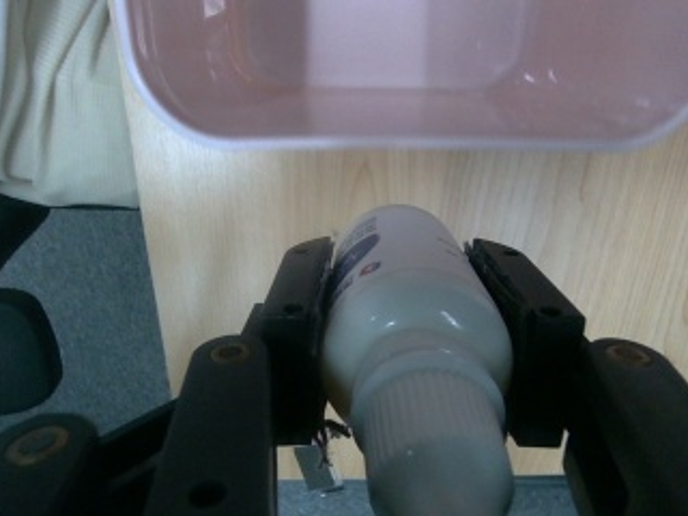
Say the depth of the spot at x=622, y=35. (in cm) Digits only.
Answer: 16.8
Quick one: the spot at x=33, y=22 or the white bottle at pixel x=413, y=312, which is farther out from the camera?
Answer: spot at x=33, y=22
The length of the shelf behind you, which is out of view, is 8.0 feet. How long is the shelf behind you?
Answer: The shelf behind you is 8.0 feet long.
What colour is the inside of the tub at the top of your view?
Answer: The inside of the tub is pale pink.
Along the viewing direction, how far away is the spot at x=44, y=87? (in cm) Digits only.
Answer: 26.6
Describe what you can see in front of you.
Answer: A whitish bottle with a ridged cap is held between two black gripper fingers above a light wood-look table. A pale pink tub with rounded corners sits on the table beyond it. To the left there is some beige fabric and a grey-blue floor.
How far is it from the spot at x=44, y=87 over to the white bottle at pixel x=413, y=312? (in cm) Digits only.
Answer: 28.5
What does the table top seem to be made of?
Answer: The table top looks like light wood or a wood-effect laminate.
